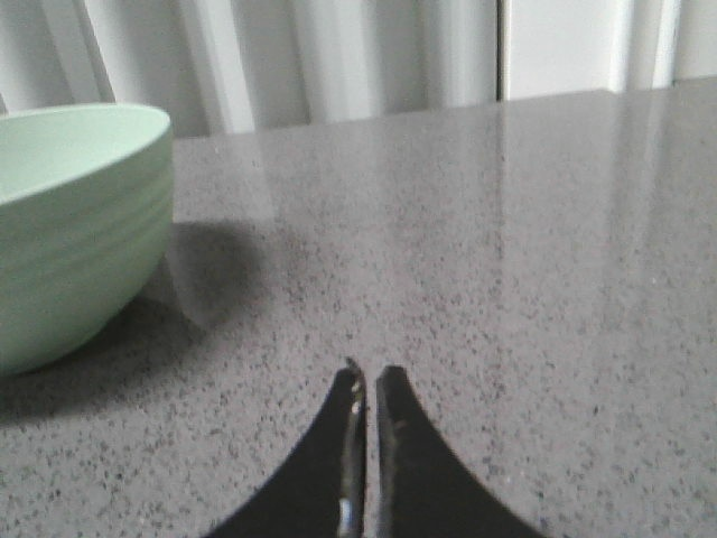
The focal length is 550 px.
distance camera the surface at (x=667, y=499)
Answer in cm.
Roughly 16.8 cm from the viewpoint.
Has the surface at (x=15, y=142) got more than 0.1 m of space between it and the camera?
yep
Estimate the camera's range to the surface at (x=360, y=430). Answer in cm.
Its depth is about 8.8 cm.
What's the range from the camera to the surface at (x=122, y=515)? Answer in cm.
18.5 cm.
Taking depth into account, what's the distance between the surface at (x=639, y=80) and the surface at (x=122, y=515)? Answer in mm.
Somewhere around 642 mm.
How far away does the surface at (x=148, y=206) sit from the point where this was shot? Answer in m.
0.242 m or so.
